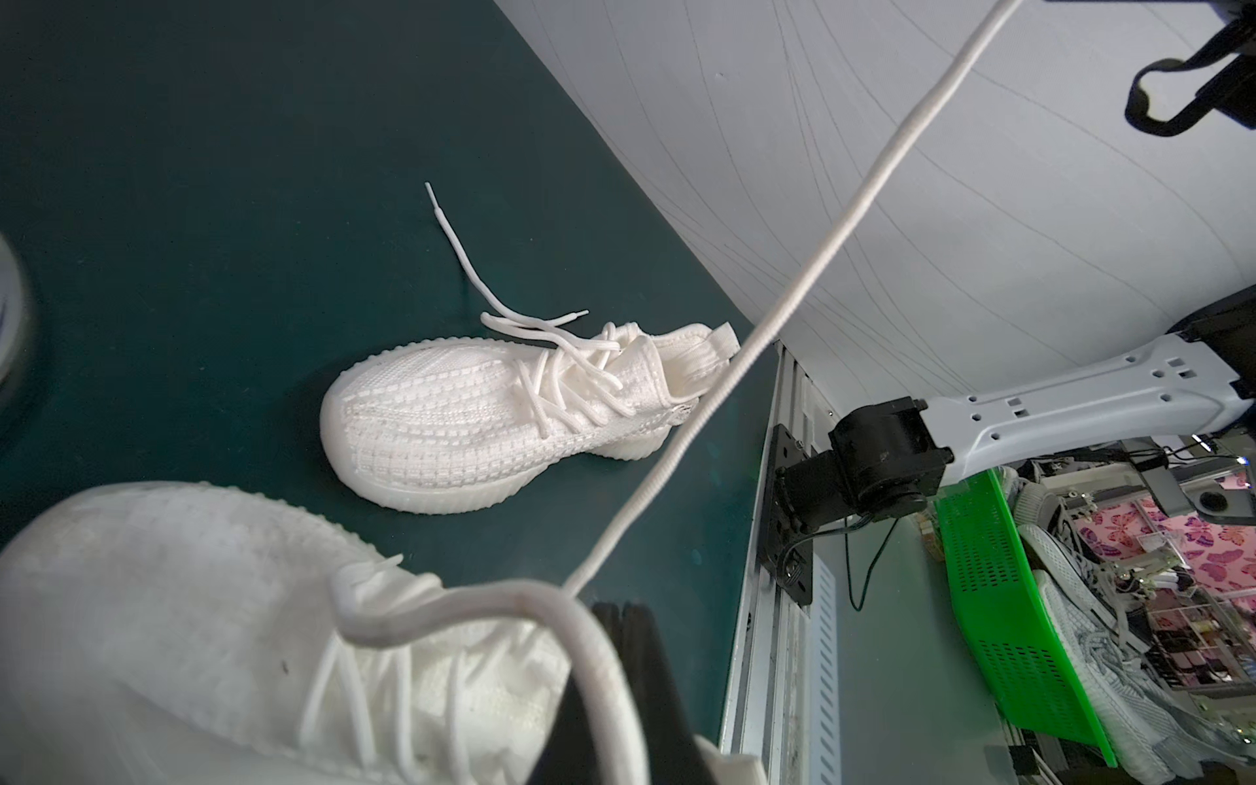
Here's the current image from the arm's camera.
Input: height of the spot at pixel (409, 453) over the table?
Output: 3.2 cm.
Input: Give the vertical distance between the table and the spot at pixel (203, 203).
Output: 0.0 cm.
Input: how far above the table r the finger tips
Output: 14.5 cm.
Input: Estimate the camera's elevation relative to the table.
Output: 22.5 cm.
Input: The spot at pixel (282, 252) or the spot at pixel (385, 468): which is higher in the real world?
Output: The spot at pixel (385, 468).
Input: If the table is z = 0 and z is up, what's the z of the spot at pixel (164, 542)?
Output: 4.8 cm.
